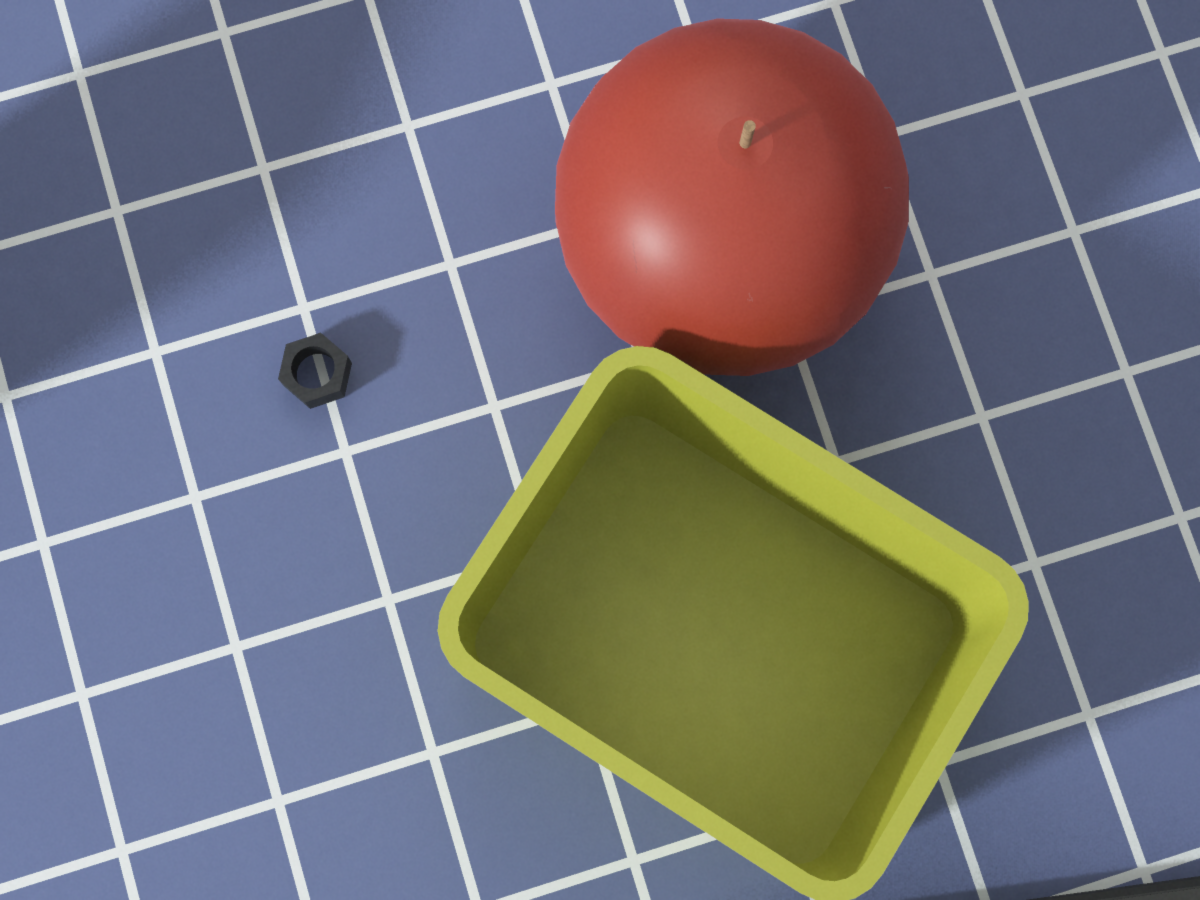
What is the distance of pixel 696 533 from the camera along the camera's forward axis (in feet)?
1.41

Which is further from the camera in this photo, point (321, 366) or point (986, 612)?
point (321, 366)

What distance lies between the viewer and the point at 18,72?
452mm

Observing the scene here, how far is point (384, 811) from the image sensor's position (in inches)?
16.51

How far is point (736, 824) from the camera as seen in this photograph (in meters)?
0.42

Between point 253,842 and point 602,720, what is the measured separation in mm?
91

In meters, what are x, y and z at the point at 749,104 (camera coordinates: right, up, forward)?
(0.033, 0.075, 0.371)

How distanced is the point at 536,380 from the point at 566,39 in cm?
9.4

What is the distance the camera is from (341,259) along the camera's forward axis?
0.44m

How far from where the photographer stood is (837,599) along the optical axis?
42.6 centimetres

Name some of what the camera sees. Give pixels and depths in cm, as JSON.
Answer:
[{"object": "bin", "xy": [735, 622], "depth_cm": 42.5}]

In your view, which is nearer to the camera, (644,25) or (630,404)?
(630,404)

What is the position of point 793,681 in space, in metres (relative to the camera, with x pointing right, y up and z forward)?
(0.048, -0.058, 0.423)

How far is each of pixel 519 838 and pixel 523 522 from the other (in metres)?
0.09

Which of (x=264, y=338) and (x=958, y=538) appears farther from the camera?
(x=264, y=338)

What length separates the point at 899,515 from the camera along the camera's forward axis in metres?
0.37

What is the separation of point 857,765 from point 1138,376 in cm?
12.5

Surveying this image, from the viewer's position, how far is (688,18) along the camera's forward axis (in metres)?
0.46
